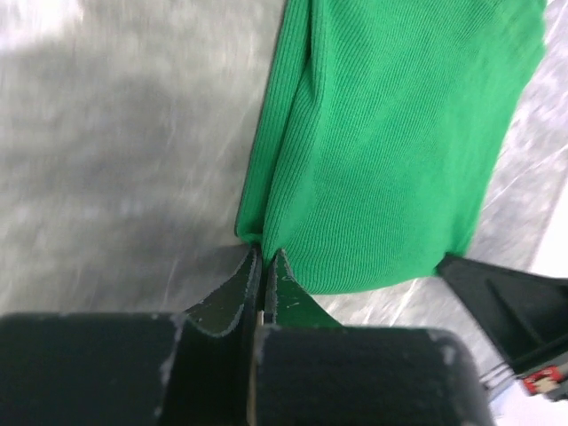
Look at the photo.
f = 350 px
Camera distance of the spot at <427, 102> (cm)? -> 18.9 centimetres.
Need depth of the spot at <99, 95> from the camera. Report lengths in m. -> 0.099 metres.
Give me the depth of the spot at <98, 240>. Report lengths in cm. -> 11.1 centimetres.
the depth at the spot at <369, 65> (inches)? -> 6.0 inches.
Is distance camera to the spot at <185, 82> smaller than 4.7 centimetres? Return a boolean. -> False
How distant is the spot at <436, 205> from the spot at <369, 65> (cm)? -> 10.7 centimetres.
